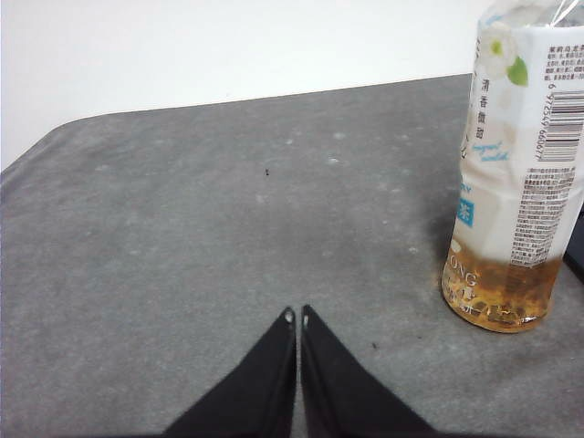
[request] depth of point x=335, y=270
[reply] Approximately 31.2 centimetres.
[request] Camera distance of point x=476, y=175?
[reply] Approximately 21.6 centimetres.
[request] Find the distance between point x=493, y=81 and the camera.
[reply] Approximately 19.0 centimetres.
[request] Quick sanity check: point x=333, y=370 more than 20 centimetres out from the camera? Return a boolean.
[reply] False
